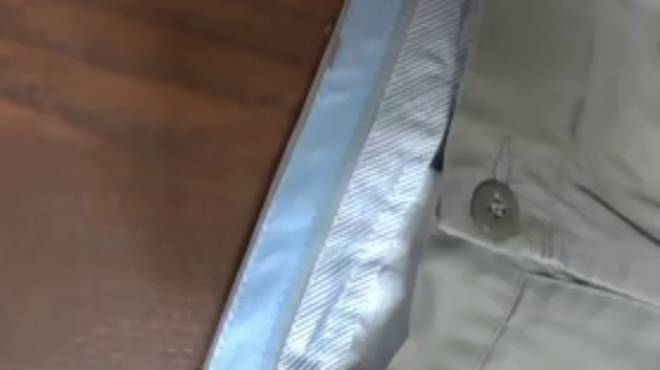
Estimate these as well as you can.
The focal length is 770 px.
(1) So how far away from us is the point at [535, 333] in this picture?
Solution: 21.7 cm
(2) How far off is the point at [150, 221] from whoever took this picture?
Solution: 22.4 cm
(3) Give me the range from the camera to the point at [654, 212].
Solution: 24.0 cm
(4) Depth of the point at [421, 55] from the viewer?
Solution: 23.6 cm
(5) how far the point at [421, 55] from the point at [150, 221]
Solution: 9.4 cm
(6) Is the point at [392, 259] less than 40 cm out from the lens? Reply YES or NO.
Solution: YES
